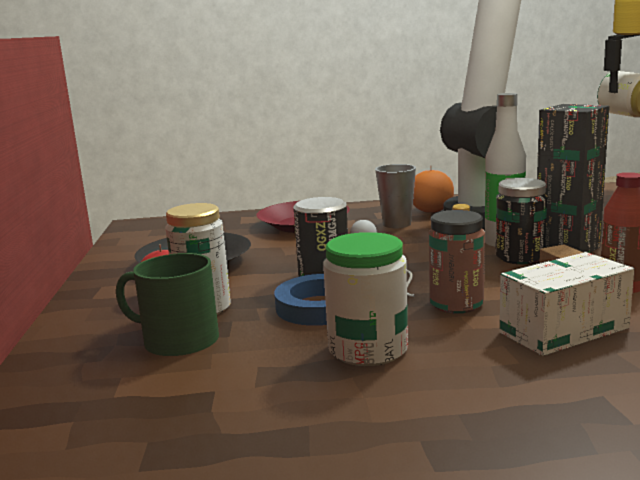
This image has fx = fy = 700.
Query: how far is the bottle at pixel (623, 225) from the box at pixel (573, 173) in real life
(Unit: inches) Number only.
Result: 5.7
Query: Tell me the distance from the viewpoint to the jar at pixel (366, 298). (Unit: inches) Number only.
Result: 27.7
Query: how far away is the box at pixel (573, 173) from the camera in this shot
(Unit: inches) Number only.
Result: 38.5
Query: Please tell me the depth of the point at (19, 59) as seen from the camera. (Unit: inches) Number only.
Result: 41.9
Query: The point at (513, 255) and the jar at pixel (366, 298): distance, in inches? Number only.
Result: 14.7
